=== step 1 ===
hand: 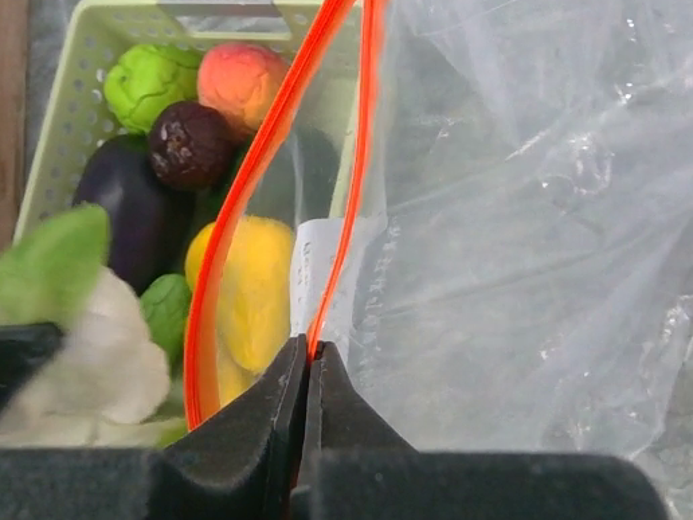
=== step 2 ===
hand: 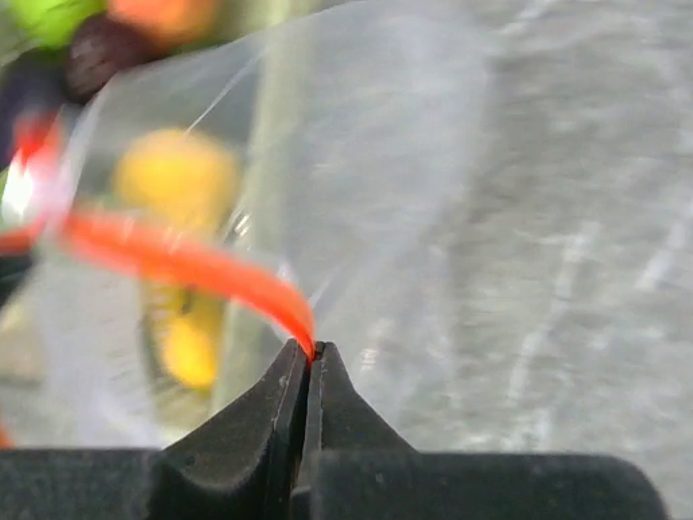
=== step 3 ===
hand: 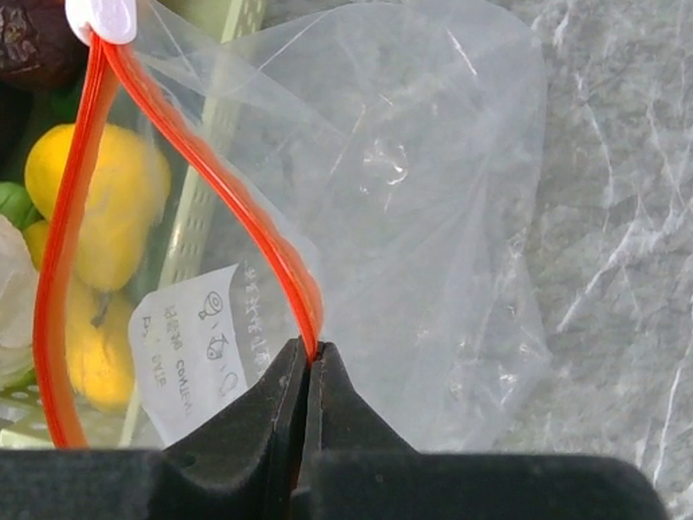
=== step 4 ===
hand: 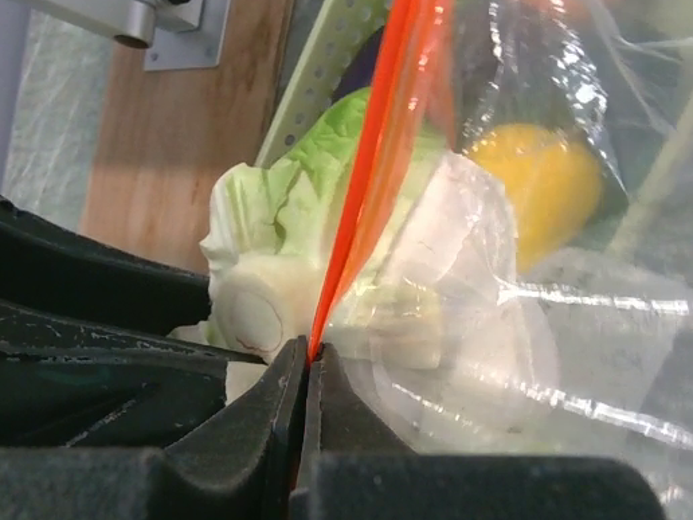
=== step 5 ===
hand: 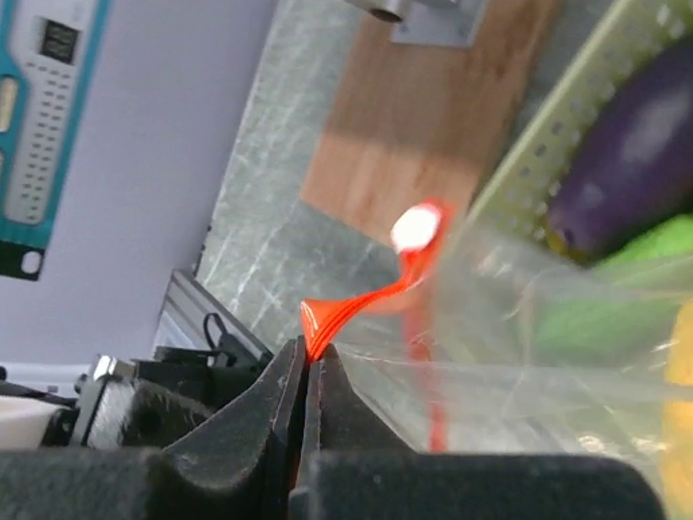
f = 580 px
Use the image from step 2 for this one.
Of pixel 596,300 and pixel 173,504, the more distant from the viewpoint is pixel 596,300.
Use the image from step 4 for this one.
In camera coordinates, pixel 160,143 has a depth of 53 cm.
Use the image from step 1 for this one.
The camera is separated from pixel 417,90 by 38 cm.
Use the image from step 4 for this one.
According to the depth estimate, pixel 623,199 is 32 cm from the camera.
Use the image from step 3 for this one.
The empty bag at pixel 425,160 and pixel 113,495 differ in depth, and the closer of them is pixel 113,495.
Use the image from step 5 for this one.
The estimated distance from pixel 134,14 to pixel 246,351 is 44 cm.
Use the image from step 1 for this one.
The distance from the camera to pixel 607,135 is 34 cm.
